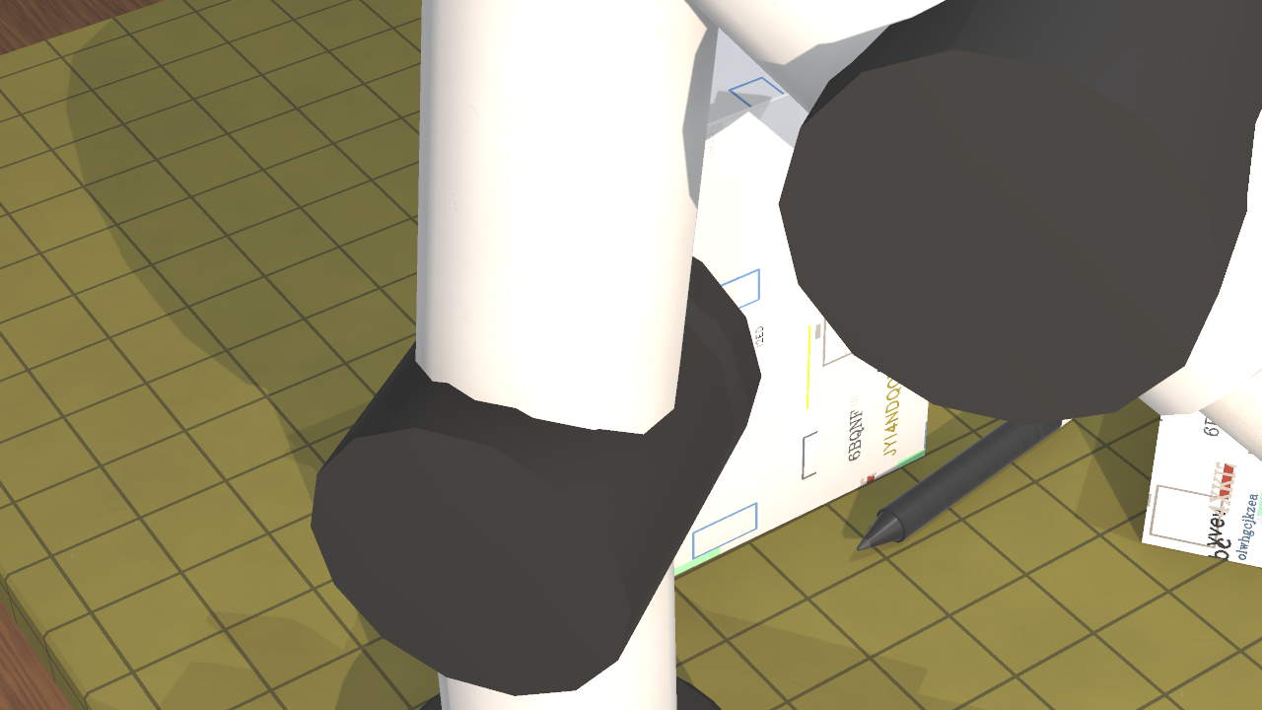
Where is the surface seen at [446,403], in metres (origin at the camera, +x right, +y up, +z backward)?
(-0.053, -0.014, -0.691)

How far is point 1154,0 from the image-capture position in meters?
0.553

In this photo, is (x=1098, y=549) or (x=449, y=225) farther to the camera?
(x=1098, y=549)

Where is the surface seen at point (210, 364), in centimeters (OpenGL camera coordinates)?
(-19.2, -0.4, -109.7)

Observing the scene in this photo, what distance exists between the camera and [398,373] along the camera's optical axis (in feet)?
2.386

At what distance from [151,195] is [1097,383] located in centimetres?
72.9

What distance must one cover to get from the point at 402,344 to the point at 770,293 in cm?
24.3

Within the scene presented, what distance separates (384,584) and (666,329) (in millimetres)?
122

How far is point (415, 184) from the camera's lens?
1204mm

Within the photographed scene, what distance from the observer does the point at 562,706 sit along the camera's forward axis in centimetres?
76.9

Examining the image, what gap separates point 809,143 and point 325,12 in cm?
81.7

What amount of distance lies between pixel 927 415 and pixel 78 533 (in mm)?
363

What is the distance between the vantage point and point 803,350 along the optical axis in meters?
0.951

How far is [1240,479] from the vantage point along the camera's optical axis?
953mm

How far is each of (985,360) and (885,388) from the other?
0.416m

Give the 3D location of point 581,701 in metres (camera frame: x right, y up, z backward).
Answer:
(-0.016, -0.111, -0.769)

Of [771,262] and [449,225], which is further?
[771,262]

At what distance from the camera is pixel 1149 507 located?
977 millimetres

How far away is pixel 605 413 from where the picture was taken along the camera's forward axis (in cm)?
69.3

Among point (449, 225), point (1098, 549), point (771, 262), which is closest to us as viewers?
point (449, 225)

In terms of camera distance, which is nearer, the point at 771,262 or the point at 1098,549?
the point at 771,262

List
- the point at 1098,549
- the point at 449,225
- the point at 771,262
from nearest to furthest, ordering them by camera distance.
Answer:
the point at 449,225
the point at 771,262
the point at 1098,549

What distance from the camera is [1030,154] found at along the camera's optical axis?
53.8 centimetres
